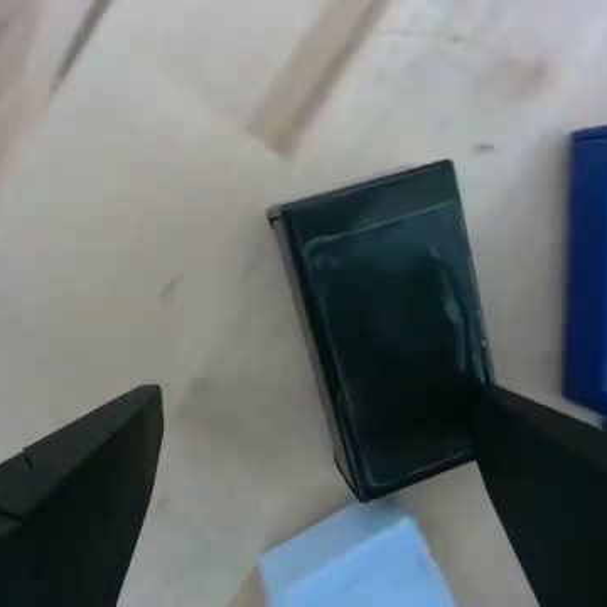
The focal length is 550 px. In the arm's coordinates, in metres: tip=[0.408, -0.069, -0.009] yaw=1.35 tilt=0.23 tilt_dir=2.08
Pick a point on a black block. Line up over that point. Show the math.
Black block: at (388, 351)
Going straight down, the gripper lands at: (320, 404)
Offset right in the image: about 0.009 m
Offset up in the image: about 0.013 m
Image right, in the arm's axes = (cos(yaw), sin(yaw)) = (cos(1.35), sin(1.35)) = (0.219, 0.976)
Image up, in the arm's axes = (-sin(yaw), cos(yaw)) = (-0.976, 0.219)
Move = offset right * image right + offset up * image up = 0.009 * (0.219, 0.976) + 0.013 * (-0.976, 0.219) = (-0.011, 0.012) m
Target = tip + move = (0.408, -0.069) + (-0.011, 0.012) = (0.397, -0.057) m
Distance to move = sqrt((-0.011)^2 + 0.012^2) = 0.016 m
Lined up before moving (within 0.02 m)? 0.016 < 0.02, so yes
